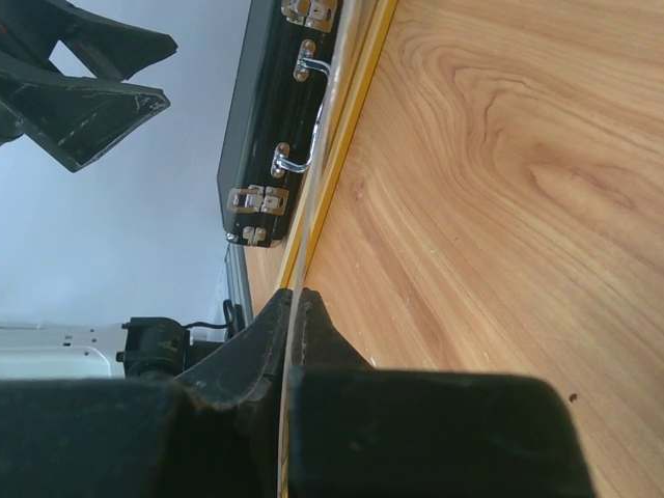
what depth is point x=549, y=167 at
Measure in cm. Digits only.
17
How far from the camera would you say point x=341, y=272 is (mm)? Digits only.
334
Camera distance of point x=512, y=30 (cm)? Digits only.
20
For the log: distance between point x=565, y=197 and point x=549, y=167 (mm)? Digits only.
15
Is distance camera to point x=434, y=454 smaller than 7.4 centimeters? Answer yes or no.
yes
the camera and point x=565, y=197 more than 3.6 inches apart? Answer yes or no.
yes
